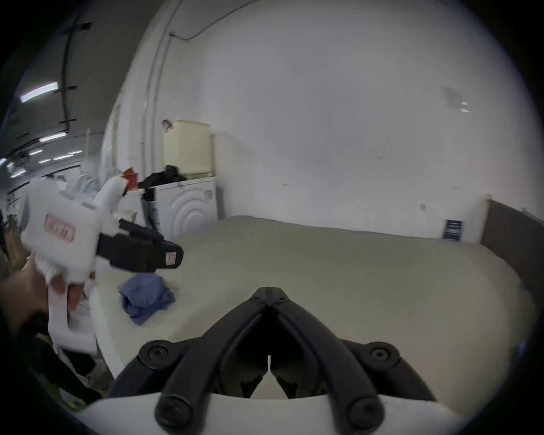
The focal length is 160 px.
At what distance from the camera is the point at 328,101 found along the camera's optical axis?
0.652 meters

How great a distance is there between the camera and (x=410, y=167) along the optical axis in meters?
0.553

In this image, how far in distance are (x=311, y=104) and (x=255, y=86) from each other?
15.83 inches

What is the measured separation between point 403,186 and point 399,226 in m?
0.202

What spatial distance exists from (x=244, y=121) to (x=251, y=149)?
208 millimetres

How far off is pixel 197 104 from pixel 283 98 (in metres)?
0.800

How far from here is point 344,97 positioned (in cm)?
60.8

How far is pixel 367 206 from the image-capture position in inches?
27.91

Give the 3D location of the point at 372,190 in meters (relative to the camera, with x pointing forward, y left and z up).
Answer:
(0.679, -0.484, 0.132)

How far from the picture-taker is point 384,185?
640 millimetres

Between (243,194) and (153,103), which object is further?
(153,103)

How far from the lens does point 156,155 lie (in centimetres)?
141.4

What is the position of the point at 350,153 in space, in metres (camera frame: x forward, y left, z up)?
(0.684, -0.378, 0.312)

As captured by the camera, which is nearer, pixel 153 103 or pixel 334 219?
pixel 334 219

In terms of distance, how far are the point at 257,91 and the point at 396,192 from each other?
3.210 feet

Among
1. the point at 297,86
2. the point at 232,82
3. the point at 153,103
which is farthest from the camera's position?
the point at 153,103

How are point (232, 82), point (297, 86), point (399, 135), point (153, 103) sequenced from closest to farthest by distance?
point (399, 135) → point (297, 86) → point (232, 82) → point (153, 103)

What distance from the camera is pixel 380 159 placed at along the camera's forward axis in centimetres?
61.8

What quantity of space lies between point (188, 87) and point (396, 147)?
169.7 centimetres

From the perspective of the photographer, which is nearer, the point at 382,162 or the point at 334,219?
the point at 382,162

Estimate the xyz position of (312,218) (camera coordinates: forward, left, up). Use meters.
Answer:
(0.868, -0.219, -0.002)

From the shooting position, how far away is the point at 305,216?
0.883 meters

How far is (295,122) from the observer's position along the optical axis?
2.520 ft
